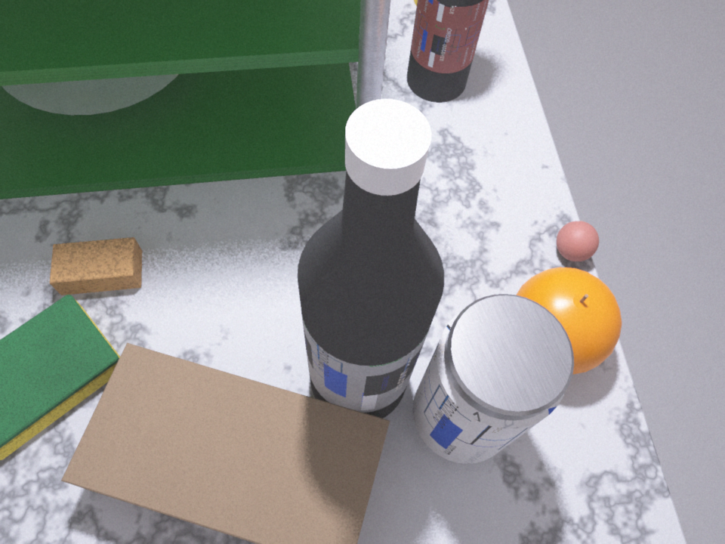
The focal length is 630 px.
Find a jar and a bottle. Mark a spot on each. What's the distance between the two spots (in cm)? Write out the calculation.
Jar: at (492, 378), depth ≈ 34.0 cm
Bottle: at (371, 267), depth ≈ 27.4 cm
Gap across the image ≈ 8.9 cm
Depth gap = 34.0 − 27.4 = 6.6 cm
Distance = √(gap across the image² + depth gap²) = √(8.9² + 6.6²) = 11.1 cm
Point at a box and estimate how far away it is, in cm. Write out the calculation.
Pixel: (96, 266)
Opposite edges: (93, 241), (97, 291)
Span in the image = √((97 − 93)² + (291 − 241)²) = 50 px
True span ≈ 4.0 cm
Depth = focal length × true span / span in the image = 630 × 4.0 / 50 = 50.4 cm
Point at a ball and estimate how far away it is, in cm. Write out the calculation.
Pixel: (577, 241)
Opposite edges: (563, 226), (592, 256)
Span in the image = √((592 − 563)² + (256 − 226)²) = 42 px
True span ≈ 3.4 cm
Depth = focal length × true span / span in the image = 630 × 3.4 / 42 = 51.0 cm
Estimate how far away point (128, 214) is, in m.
0.545
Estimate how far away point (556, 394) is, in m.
0.337
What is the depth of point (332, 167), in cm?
56.6
